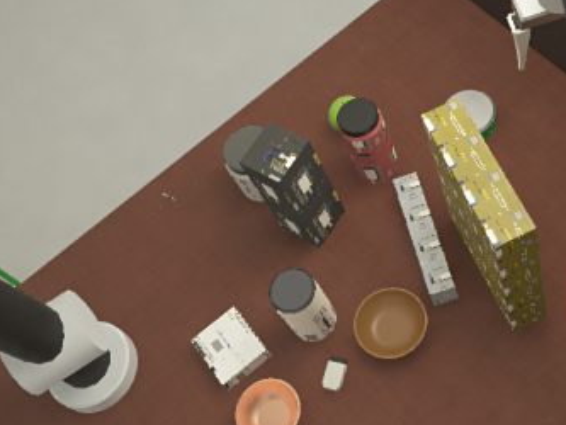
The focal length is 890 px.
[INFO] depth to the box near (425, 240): 4.2 ft
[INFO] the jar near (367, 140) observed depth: 4.2 ft
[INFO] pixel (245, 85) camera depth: 9.1 ft
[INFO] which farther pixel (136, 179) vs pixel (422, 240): Pixel (136, 179)
